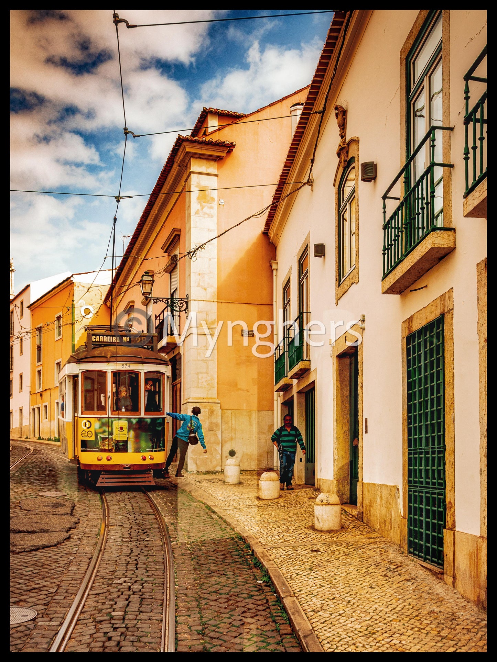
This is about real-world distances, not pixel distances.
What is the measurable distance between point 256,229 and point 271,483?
31.1 feet

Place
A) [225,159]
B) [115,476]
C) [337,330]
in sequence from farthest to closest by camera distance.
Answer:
[225,159], [115,476], [337,330]

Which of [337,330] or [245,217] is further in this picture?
[245,217]

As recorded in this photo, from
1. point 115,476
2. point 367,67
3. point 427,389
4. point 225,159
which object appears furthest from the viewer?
point 225,159

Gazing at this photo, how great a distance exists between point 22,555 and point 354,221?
248 inches

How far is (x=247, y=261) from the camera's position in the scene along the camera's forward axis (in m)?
19.0

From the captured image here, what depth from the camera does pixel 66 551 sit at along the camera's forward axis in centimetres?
759

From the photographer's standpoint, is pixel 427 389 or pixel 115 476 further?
pixel 115 476

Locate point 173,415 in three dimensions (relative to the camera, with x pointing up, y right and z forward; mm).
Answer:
(-1656, -1467, 13594)

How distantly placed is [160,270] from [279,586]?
57.2 feet

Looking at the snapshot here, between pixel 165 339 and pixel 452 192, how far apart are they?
1459 cm

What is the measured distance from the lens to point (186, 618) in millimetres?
5301

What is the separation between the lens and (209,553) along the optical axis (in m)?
7.53

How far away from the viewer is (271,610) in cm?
551

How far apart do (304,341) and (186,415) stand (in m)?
2.78

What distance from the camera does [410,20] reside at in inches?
288

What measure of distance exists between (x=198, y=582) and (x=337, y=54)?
758 cm

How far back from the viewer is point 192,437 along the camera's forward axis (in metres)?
14.1

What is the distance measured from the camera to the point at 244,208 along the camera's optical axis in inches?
754

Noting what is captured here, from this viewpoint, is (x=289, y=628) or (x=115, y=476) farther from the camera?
(x=115, y=476)

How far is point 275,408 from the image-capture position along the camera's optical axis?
717 inches

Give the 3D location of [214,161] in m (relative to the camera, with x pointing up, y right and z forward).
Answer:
(4.62, -0.94, 18.83)

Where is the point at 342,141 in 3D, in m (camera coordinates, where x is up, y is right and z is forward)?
(2.79, 1.39, 10.17)
